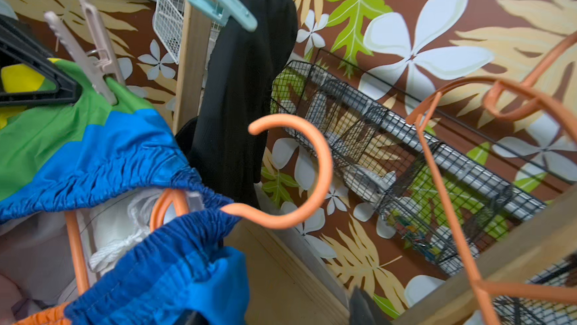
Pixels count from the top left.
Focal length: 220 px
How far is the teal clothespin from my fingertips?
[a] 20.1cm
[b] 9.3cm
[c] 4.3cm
[a] 20.1cm
